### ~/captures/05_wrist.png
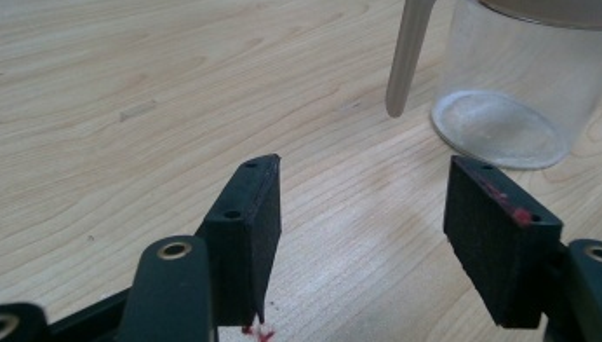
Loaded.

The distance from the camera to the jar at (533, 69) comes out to 15.2 centimetres.
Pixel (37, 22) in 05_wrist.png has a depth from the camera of 32.8 centimetres.
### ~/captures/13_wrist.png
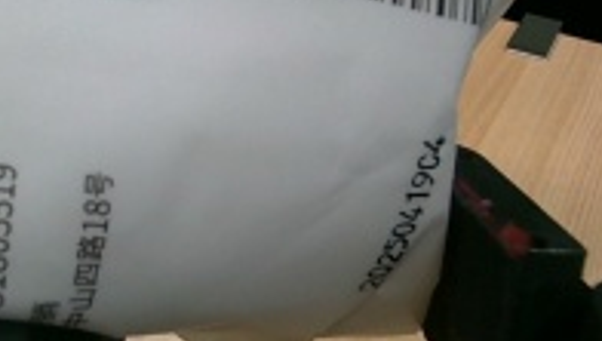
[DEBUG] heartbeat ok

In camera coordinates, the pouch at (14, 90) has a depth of 5.6 centimetres.
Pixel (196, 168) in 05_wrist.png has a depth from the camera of 19.4 centimetres.
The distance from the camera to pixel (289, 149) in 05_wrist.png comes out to 20.3 centimetres.
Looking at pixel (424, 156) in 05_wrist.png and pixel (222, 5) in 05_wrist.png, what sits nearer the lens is pixel (424, 156) in 05_wrist.png.
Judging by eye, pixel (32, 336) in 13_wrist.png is 6.0 centimetres from the camera.
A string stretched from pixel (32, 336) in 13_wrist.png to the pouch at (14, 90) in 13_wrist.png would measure 2.3 centimetres.
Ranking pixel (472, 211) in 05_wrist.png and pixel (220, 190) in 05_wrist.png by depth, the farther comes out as pixel (220, 190) in 05_wrist.png.
